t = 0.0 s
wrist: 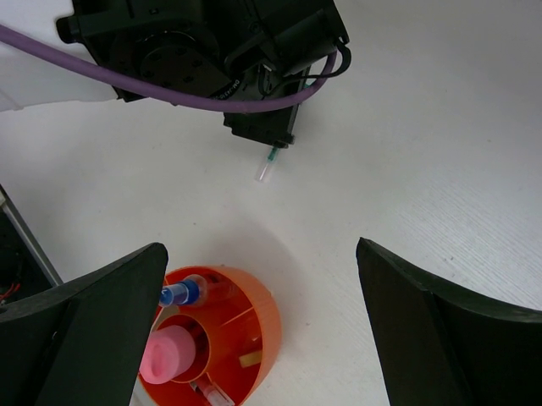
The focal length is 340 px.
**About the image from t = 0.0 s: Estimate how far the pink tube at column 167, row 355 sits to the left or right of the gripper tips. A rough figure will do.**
left 82 millimeters

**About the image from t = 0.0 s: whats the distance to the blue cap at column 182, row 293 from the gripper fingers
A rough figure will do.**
about 168 millimeters

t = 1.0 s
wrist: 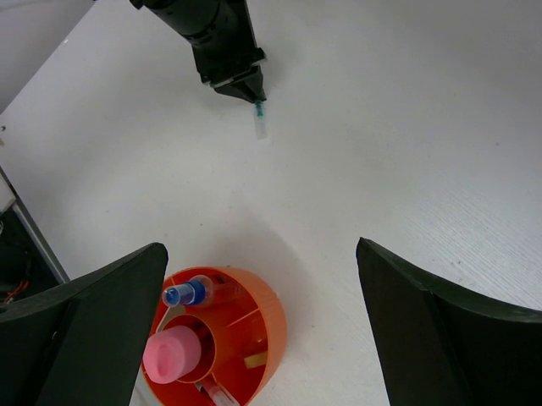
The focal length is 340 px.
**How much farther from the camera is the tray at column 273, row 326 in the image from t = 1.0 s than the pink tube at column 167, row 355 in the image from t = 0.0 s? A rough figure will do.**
55 millimeters

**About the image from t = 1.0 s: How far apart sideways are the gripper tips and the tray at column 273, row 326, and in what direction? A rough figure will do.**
right 6 millimeters

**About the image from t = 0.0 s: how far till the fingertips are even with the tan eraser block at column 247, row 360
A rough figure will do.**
about 20 millimeters

